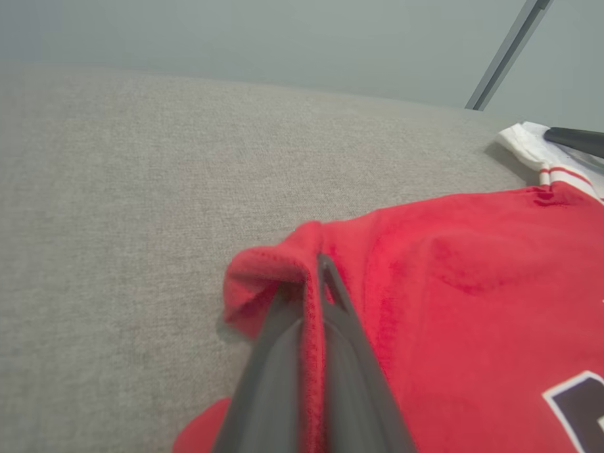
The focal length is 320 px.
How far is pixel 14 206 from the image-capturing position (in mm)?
128

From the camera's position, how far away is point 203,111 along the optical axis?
21.6 cm

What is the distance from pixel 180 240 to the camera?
5.17 inches

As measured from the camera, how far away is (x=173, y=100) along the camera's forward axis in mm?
220

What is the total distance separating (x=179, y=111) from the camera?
0.209m

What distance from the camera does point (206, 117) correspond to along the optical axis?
8.25 inches

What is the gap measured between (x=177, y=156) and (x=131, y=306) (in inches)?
3.54

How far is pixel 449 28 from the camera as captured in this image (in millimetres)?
586

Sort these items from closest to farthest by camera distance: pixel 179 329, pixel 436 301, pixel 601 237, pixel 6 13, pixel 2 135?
pixel 179 329 → pixel 436 301 → pixel 2 135 → pixel 601 237 → pixel 6 13

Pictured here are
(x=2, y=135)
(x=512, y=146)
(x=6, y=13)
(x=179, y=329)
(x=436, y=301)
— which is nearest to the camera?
(x=179, y=329)

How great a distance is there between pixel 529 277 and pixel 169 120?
217 mm

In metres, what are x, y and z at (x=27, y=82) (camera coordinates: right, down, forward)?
(-0.169, -0.089, 0.201)

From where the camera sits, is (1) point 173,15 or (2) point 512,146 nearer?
(2) point 512,146

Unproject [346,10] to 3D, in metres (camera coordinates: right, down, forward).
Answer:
(0.073, -0.348, 0.522)

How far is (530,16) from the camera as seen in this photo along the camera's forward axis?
23.46 inches

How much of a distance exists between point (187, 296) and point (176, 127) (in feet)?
0.388

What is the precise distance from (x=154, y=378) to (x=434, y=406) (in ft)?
0.292

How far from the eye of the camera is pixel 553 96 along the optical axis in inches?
29.37

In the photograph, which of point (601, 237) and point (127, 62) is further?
point (127, 62)

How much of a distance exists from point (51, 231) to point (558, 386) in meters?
0.204

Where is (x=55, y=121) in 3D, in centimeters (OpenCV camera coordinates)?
(-13.2, -5.6, 17.6)

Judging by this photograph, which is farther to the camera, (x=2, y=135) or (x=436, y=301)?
(x=2, y=135)

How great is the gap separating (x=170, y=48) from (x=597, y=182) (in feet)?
1.794
